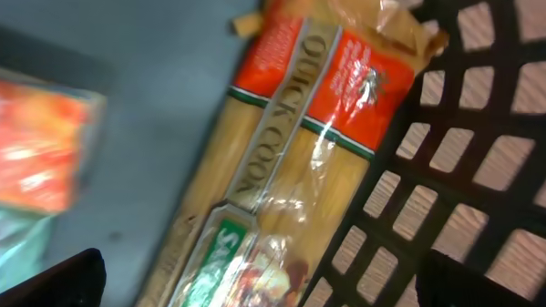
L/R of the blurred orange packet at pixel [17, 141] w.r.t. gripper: left
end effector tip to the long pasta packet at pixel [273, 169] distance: 5.4 centimetres
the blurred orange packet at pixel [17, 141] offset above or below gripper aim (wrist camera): up 2.7 centimetres
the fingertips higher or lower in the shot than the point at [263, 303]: higher
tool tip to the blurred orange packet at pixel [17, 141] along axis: 4.0 centimetres
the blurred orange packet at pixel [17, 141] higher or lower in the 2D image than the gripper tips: higher
